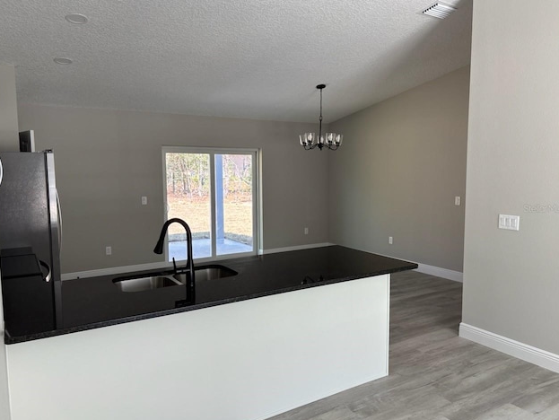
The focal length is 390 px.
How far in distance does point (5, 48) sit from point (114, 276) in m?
2.45

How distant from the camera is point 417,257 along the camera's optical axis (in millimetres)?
5787

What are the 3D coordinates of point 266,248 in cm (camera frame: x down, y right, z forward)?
(67, -24, 691)

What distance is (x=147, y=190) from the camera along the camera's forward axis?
5711mm

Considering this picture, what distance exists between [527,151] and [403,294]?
229 cm

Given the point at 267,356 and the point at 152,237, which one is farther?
the point at 152,237

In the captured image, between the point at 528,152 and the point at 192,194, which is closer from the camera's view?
the point at 528,152

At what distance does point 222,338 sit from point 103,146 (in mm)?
4190

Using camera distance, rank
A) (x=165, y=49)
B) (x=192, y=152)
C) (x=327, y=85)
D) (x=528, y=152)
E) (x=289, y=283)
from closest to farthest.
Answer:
(x=289, y=283), (x=528, y=152), (x=165, y=49), (x=327, y=85), (x=192, y=152)

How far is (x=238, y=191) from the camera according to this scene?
6.63m

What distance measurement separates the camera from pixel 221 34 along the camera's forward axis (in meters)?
3.47

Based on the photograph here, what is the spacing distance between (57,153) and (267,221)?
132 inches

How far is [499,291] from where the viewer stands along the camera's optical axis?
3.16 metres

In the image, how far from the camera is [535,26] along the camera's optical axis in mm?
2816

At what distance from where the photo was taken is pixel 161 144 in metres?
5.77

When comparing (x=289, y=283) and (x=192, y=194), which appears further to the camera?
(x=192, y=194)

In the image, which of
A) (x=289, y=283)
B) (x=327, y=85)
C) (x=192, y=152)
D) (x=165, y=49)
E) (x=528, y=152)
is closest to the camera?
(x=289, y=283)

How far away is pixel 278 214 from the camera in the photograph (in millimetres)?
6985

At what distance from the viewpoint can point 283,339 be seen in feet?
7.43

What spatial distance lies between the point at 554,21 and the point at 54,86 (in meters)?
4.66

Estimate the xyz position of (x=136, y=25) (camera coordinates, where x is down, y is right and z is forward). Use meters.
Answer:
(-1.49, -1.15, 3.17)

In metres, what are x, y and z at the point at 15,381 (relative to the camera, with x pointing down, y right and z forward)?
(0.69, -1.06, 1.58)

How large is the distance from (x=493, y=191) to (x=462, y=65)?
2489 millimetres
